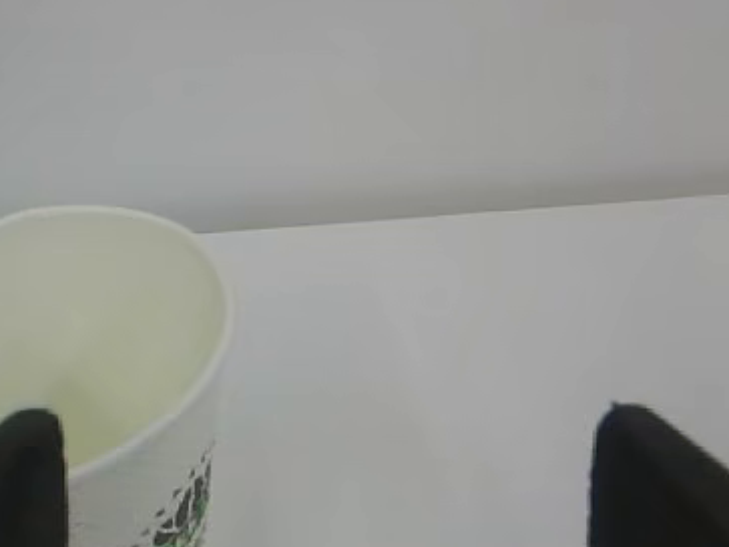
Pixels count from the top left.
I need the depth offset of the spot at (507,169) relative to the spot at (360,41), please.
A: 14.5 cm
B: 6.6 cm
B: 6.6 cm
How far away from the viewer does the spot at (476,204) sit?
A: 97.3 cm
B: 48.3 cm
C: 196.2 cm
B: 48.3 cm
How far are the spot at (507,169) and the spot at (476,204) from each other?
A: 4.5 cm
B: 2.3 cm
C: 8.6 cm
D: 1.2 cm
B: 2.3 cm
